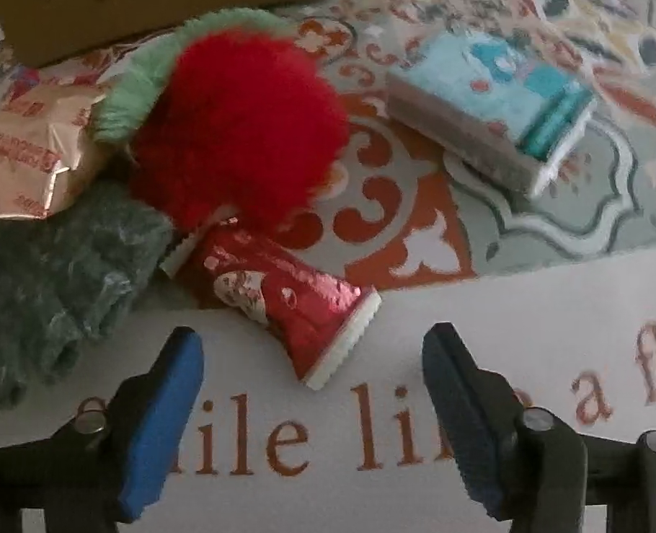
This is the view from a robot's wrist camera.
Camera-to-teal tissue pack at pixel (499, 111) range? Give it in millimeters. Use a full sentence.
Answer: Seen from the camera, the teal tissue pack at pixel (499, 111) lies at a depth of 139 millimeters.
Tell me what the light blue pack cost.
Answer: Can't tell from the photo.
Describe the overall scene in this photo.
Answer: Several small items lie on a patterned, tile-style surface, including a fluffy red ball, a shiny wrapped packet and a light blue pack with a printed design. A pale area with brown lettering runs across the front. Dark gripper fingers reach in from the bottom of the view.
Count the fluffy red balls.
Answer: There is one fluffy red ball.
